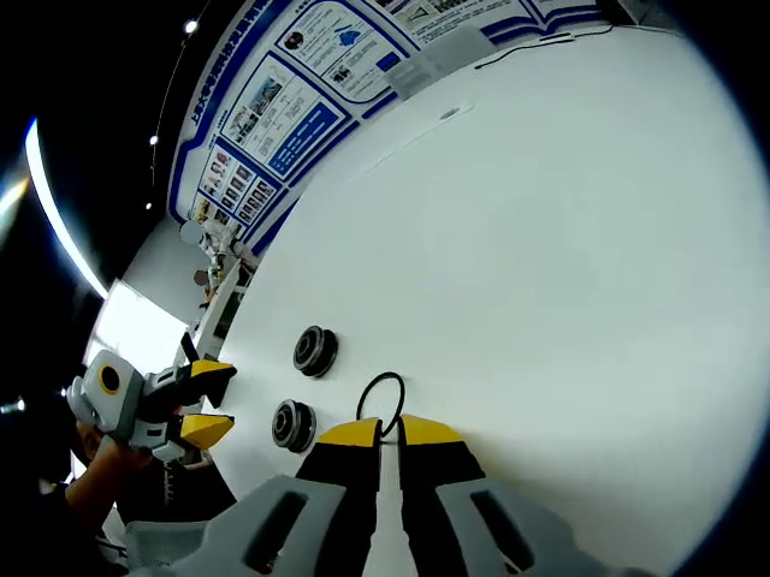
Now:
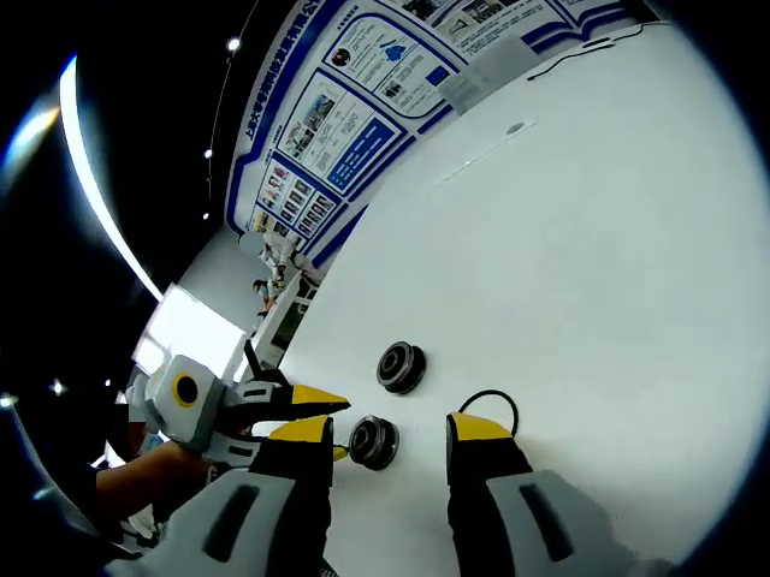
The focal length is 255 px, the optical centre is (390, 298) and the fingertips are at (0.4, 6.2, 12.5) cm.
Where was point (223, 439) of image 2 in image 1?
[142, 424]
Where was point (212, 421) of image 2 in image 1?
[134, 409]
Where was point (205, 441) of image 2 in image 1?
[129, 428]
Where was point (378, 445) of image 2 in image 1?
[295, 428]
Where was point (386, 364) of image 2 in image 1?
[300, 349]
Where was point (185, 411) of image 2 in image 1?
[111, 399]
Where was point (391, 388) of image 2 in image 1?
[305, 372]
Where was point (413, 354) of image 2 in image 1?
[324, 337]
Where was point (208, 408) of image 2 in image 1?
[130, 396]
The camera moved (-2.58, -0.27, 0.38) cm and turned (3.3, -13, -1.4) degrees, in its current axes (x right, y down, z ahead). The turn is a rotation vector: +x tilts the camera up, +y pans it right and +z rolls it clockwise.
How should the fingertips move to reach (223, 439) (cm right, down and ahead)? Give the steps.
In image 1: (142, 424)
Lens distortion: too large to triangulate
Depth by eye ~ 15.2 cm
Right of the camera ~ -13.7 cm
Down from the camera ~ 11.6 cm
Offset = (right, down, depth) - fingertips = (-13.7, 11.6, 15.2) - (0.4, 6.2, 12.5) = (-14.1, 5.4, 2.7) cm
Is that point where the fingertips would close? no
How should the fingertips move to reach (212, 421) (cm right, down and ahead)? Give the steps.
In image 1: (134, 409)
Lens distortion: too large to triangulate
Depth by eye ~ 15.5 cm
Right of the camera ~ -14.7 cm
Down from the camera ~ 10.2 cm
Offset = (right, down, depth) - fingertips = (-14.7, 10.2, 15.5) - (0.4, 6.2, 12.5) = (-15.1, 4.0, 3.0) cm
Is that point where the fingertips would close? no
